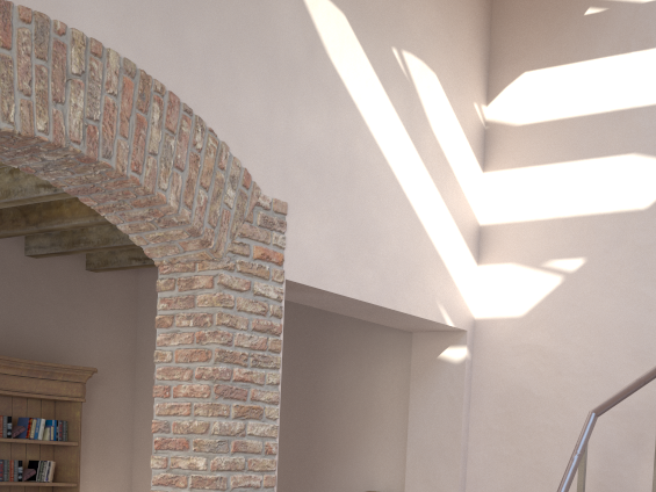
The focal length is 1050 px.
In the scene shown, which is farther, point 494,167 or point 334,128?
point 494,167

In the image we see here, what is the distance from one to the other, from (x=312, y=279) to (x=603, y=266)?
6.15 ft

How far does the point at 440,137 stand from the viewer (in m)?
6.32

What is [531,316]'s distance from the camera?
6339 millimetres

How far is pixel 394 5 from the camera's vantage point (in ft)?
19.7

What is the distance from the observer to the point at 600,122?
20.8ft

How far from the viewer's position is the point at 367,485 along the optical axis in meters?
6.76

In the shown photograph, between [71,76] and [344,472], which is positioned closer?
[71,76]

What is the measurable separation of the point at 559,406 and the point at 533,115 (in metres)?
1.72

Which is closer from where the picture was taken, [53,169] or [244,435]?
[53,169]

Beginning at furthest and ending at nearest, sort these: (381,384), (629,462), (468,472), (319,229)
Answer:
(381,384) > (468,472) > (629,462) > (319,229)

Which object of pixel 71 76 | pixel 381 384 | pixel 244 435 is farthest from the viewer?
pixel 381 384

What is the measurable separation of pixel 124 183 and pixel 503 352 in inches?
113

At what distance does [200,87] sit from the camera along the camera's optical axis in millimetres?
4701

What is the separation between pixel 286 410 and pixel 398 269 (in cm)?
183

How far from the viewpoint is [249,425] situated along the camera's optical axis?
15.5ft

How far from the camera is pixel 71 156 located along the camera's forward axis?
13.6 feet

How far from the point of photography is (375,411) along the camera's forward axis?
684 cm

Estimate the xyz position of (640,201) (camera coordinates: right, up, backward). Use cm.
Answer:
(173, 24, -610)

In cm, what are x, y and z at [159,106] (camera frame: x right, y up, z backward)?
(-66, 52, -448)

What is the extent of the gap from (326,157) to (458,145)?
1332 mm

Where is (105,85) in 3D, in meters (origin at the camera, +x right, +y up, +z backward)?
(-0.82, 0.56, -4.25)

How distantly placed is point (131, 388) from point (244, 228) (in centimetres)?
367
